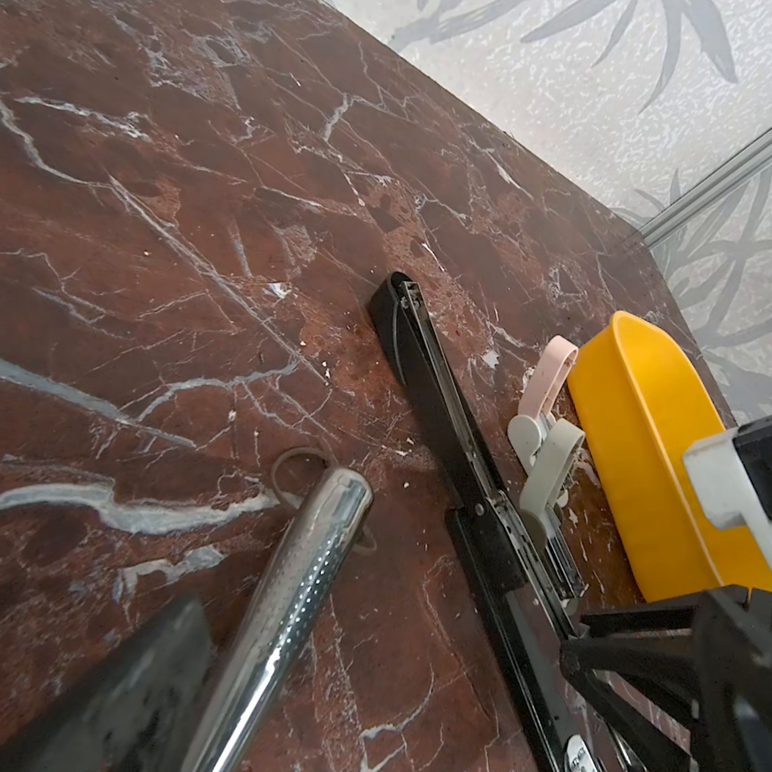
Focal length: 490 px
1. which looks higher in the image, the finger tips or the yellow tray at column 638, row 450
The yellow tray at column 638, row 450.
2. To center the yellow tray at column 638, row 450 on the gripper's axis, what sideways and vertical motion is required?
Right: 14.7 centimetres; down: 14.9 centimetres.
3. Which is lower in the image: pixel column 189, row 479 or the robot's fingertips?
The robot's fingertips.
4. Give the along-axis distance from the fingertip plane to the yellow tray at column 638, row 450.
23.5 centimetres.
